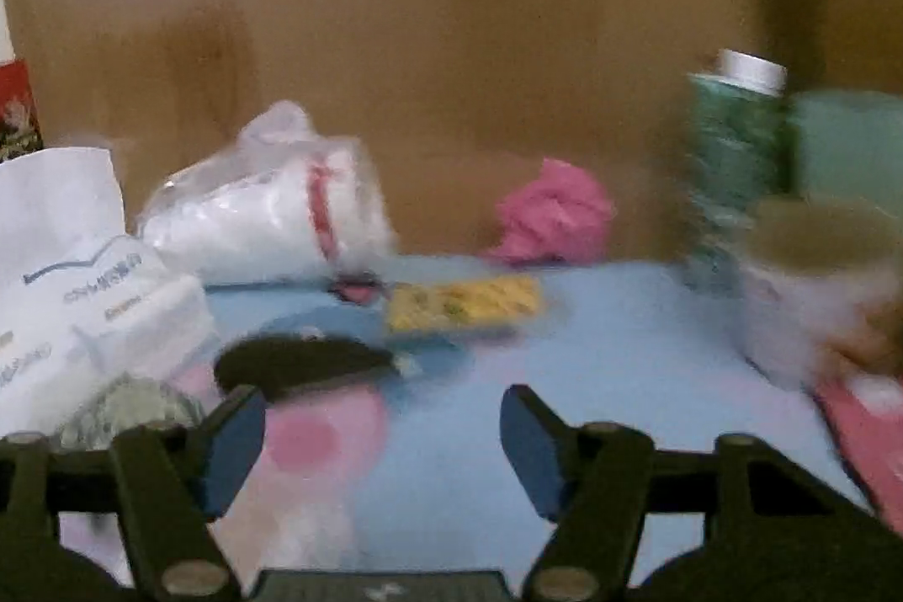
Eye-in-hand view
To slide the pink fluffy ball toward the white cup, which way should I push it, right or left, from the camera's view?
Right
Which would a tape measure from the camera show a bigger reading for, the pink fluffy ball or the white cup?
The pink fluffy ball
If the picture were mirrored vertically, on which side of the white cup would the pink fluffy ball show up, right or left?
Left
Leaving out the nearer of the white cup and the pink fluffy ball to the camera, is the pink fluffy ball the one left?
Yes
